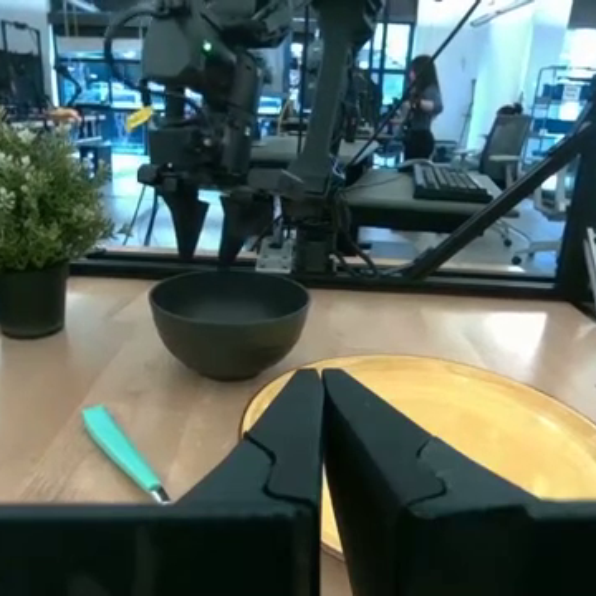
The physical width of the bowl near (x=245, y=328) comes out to 0.128 m.
